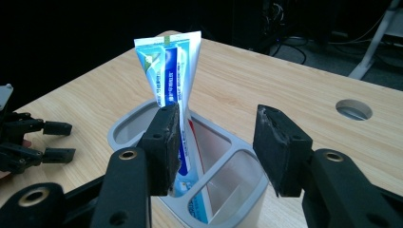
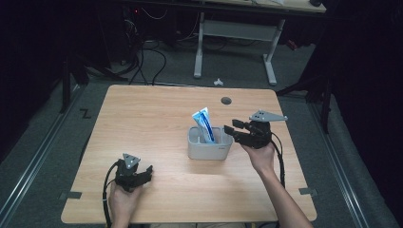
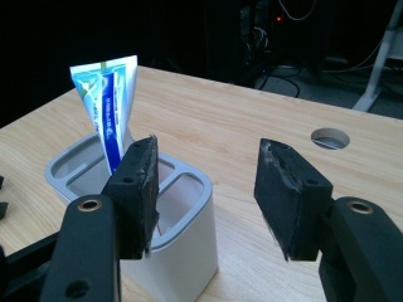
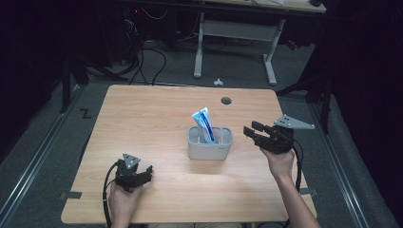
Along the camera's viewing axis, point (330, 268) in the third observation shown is 7 centimeters out.
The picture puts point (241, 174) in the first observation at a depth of 18 centimeters.
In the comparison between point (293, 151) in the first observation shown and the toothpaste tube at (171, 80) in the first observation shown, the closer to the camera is point (293, 151) in the first observation shown.
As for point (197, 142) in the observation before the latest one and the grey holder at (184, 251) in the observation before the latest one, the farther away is point (197, 142) in the observation before the latest one.
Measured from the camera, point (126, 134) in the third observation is 22 centimeters away.
